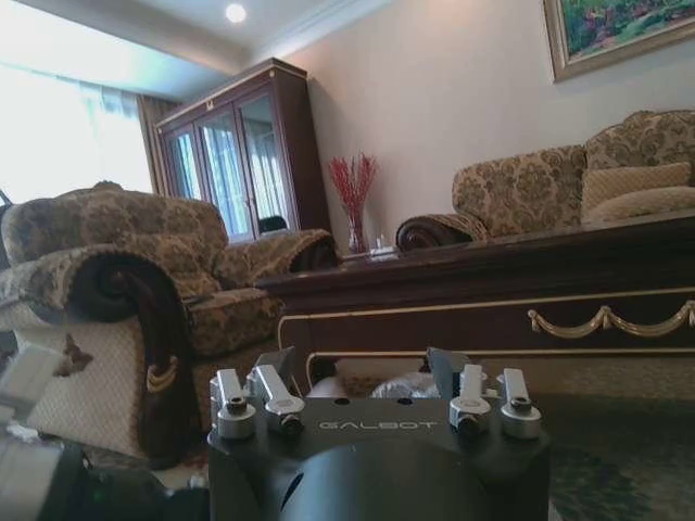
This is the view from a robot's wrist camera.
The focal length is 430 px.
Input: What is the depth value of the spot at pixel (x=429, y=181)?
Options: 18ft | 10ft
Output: 10ft
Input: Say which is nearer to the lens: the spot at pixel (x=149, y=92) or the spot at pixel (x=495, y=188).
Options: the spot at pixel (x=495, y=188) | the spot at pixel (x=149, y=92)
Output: the spot at pixel (x=495, y=188)
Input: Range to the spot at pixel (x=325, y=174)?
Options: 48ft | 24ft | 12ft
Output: 12ft
